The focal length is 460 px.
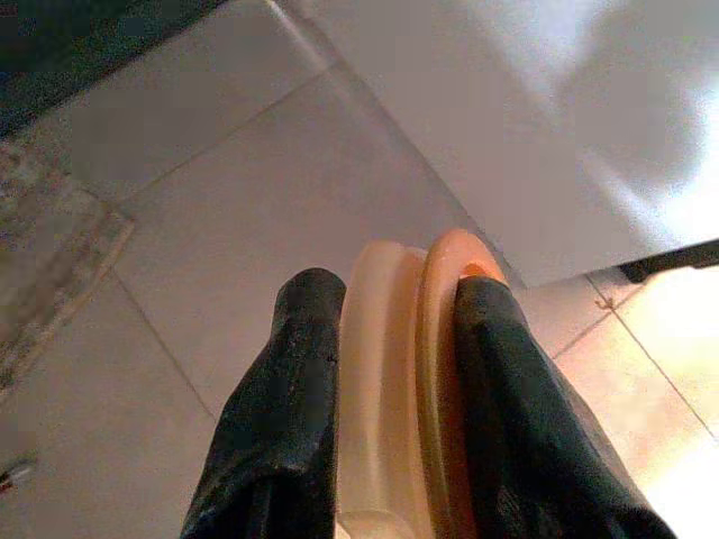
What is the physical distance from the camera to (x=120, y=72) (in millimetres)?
824

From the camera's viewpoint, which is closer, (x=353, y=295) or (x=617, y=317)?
(x=353, y=295)

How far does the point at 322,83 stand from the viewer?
0.776 metres

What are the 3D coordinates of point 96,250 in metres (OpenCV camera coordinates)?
(-0.414, -0.030, 0.713)

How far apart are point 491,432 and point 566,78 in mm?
389

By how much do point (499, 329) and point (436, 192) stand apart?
674mm

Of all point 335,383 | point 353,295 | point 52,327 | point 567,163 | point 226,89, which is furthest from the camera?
point 226,89

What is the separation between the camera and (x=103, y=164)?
2.514ft

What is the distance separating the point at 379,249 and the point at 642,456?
77.9 cm

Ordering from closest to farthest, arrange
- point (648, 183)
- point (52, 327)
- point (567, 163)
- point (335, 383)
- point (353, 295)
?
1. point (335, 383)
2. point (353, 295)
3. point (648, 183)
4. point (567, 163)
5. point (52, 327)

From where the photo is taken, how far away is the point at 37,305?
2.276 ft

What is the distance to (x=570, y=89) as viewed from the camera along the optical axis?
37.7 centimetres

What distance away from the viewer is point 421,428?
7.2 centimetres

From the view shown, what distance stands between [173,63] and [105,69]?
11.6 cm

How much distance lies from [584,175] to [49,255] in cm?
75.0

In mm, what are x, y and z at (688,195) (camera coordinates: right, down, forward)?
(251, -57, 347)

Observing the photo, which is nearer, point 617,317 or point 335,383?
point 335,383

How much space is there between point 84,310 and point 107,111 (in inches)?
14.12

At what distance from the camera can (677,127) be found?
0.315m

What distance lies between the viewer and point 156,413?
2.226ft

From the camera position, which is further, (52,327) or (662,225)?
(52,327)

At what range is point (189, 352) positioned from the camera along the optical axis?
27.30 inches

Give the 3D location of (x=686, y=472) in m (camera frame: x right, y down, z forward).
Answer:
(0.498, 0.308, 0.693)
